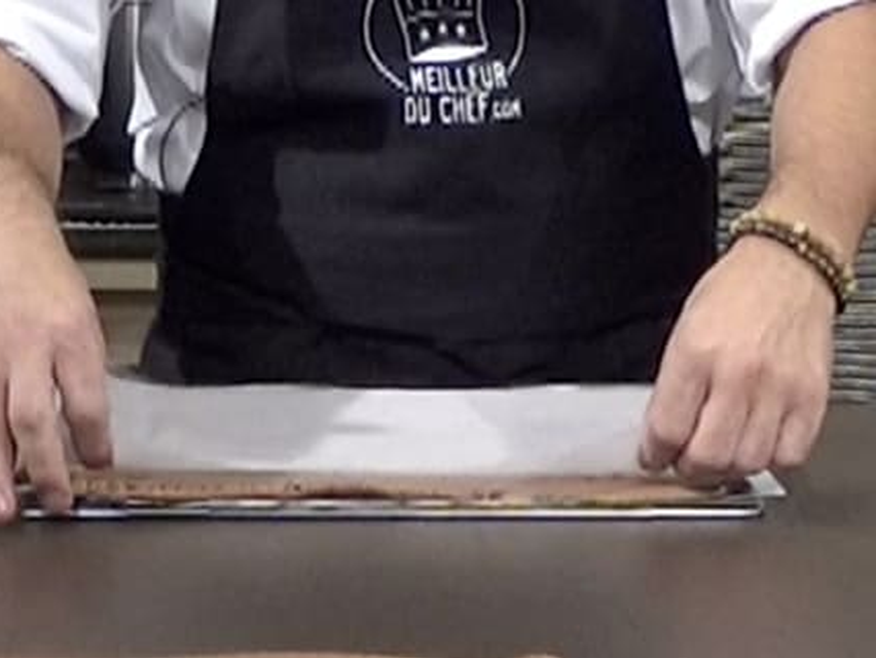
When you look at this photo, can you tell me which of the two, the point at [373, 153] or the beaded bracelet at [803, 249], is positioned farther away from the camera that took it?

The point at [373, 153].

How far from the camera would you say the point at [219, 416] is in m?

2.03 m.

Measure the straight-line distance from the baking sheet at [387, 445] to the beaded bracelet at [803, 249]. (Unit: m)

0.24 m.

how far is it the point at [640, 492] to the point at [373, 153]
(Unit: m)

0.45 m.

